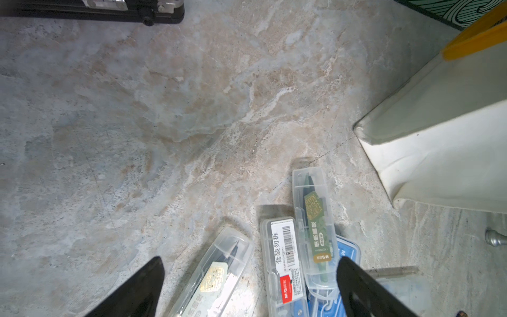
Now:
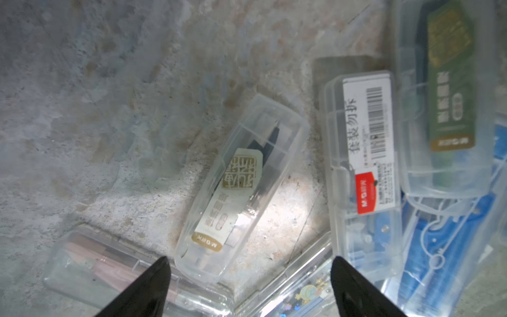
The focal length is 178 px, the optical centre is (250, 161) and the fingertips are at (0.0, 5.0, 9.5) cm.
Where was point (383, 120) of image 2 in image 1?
[291, 243]
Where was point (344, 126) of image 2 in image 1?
[272, 248]
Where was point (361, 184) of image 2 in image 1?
[283, 283]
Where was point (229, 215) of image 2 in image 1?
[202, 312]
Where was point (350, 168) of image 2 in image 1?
[277, 273]
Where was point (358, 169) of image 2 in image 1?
[281, 273]
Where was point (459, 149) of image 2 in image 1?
[326, 261]
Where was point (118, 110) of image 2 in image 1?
[131, 233]
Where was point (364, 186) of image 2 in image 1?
[285, 284]
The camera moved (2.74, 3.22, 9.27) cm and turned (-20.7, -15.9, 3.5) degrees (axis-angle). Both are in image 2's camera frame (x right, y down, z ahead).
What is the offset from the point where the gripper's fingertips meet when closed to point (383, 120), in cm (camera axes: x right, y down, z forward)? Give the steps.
Match in image 1: (291, 243)
Lens distortion: small, but non-square pixels can throw off triangulation
Estimated depth: about 10.8 cm
Right of the camera = (x - centre x) * depth / focal length = (383 - 250) * 10.8 / 178 = 8.1 cm
Down from the camera = (y - centre y) * depth / focal length = (120 - 161) * 10.8 / 178 = -2.5 cm
Offset = (right, down, depth) - fingertips = (8.1, -2.5, 10.8) - (0.0, 5.0, 9.5) = (8.1, -7.5, 1.3) cm
Between the fingers? no
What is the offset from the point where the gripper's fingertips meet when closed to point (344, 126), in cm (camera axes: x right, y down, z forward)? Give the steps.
Match in image 1: (272, 248)
Lens distortion: small, but non-square pixels can throw off triangulation
Estimated depth: about 10.6 cm
Right of the camera: about 5.6 cm
Down from the camera: about -1.9 cm
Offset = (right, down, depth) - fingertips = (5.6, -1.9, 10.6) - (0.0, 5.0, 9.5) = (5.6, -6.9, 1.1) cm
Between the fingers? no
